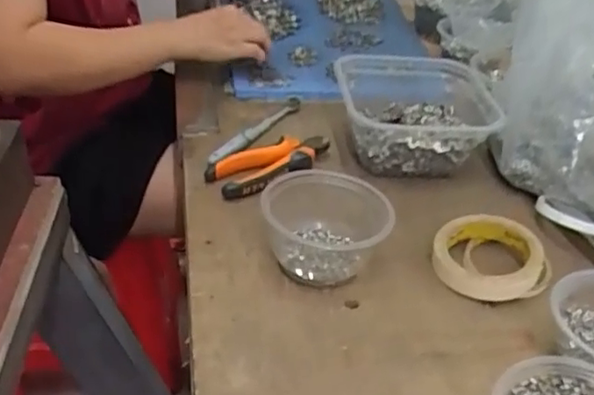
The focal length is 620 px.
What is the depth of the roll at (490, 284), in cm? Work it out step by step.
Opposite edges: (431, 261), (548, 262)
True span across the line of sight ~ 11.0 cm
Span in pixels = sqrt((548 - 431)**2 + (262 - 261)**2) = 117 px
Distance from the camera = focal length * true span / span in pixels = 620 * 11.0 / 117 = 58.3 cm
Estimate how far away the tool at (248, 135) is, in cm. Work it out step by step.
Opposite edges: (207, 163), (300, 103)
True span across the line of sight ~ 13.1 cm
Span in pixels = sqrt((300 - 207)**2 + (163 - 103)**2) = 111 px
Distance from the camera = focal length * true span / span in pixels = 620 * 13.1 / 111 = 73.2 cm
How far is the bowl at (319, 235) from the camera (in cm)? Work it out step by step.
Opposite edges: (261, 218), (395, 218)
True span across the line of sight ~ 12.2 cm
Span in pixels = 395 - 261 = 134 px
Distance from the camera = focal length * true span / span in pixels = 620 * 12.2 / 134 = 56.4 cm
